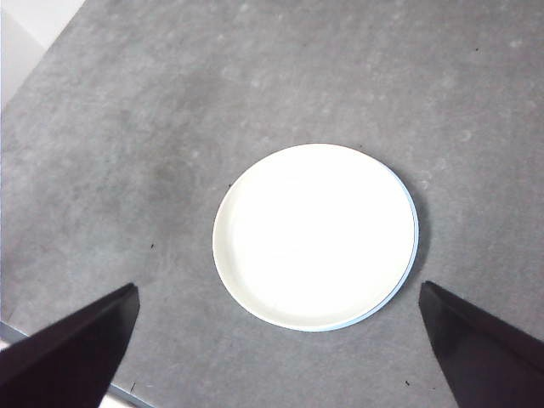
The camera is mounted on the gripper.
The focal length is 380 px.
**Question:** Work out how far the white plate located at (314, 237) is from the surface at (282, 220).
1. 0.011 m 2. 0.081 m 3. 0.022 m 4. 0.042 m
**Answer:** 4. 0.042 m

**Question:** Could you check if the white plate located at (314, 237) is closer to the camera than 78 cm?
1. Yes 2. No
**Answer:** 1. Yes

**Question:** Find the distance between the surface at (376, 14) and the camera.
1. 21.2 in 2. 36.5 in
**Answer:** 1. 21.2 in

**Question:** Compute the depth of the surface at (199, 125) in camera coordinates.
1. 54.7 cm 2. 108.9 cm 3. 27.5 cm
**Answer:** 1. 54.7 cm

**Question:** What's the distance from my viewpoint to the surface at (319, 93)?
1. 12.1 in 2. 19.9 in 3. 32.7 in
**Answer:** 2. 19.9 in

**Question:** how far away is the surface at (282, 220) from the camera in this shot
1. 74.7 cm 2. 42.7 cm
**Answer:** 2. 42.7 cm

